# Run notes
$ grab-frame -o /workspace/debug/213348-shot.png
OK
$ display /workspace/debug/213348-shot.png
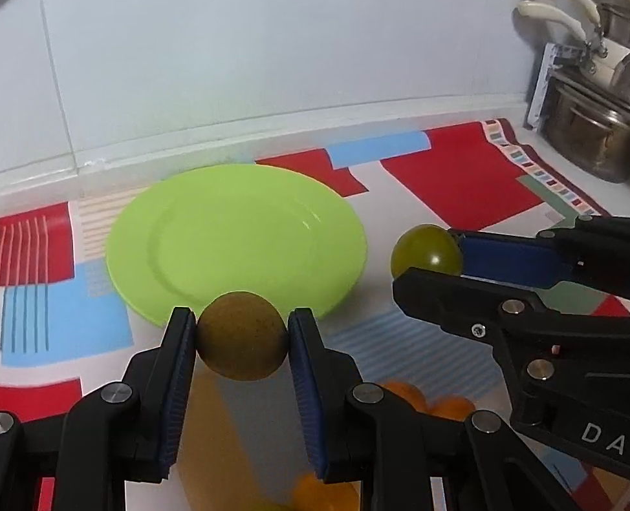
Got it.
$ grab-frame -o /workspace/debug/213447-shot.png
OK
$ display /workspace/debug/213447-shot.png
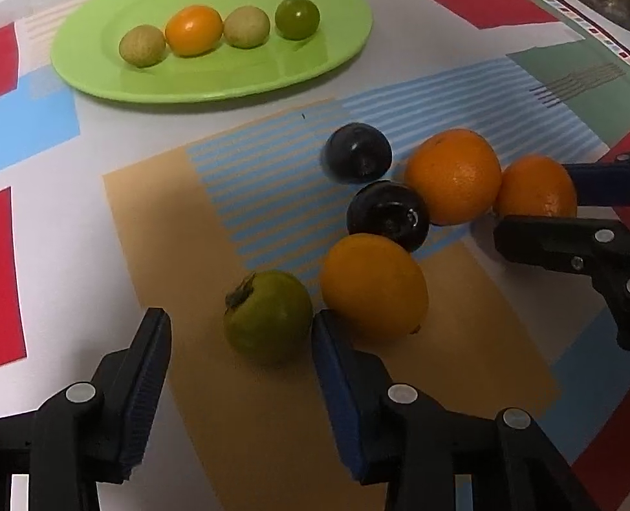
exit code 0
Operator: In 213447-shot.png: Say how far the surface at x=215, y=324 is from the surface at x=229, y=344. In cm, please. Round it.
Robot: 1
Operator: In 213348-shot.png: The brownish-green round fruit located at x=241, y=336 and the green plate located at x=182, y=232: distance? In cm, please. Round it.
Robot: 25
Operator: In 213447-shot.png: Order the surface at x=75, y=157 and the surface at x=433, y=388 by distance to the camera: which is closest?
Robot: surface at x=433, y=388
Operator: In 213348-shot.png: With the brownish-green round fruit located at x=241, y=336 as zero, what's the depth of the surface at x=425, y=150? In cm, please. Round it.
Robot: 39
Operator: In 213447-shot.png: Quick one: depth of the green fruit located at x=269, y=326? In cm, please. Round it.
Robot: 11
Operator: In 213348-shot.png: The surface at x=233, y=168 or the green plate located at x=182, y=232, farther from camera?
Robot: surface at x=233, y=168
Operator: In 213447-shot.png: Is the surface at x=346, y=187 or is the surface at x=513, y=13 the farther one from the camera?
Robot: surface at x=513, y=13
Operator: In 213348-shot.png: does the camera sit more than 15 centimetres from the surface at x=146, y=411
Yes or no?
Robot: No
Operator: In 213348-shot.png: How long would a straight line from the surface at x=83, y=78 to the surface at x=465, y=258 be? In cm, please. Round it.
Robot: 34
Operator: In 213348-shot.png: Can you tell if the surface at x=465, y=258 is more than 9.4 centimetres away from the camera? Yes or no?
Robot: Yes
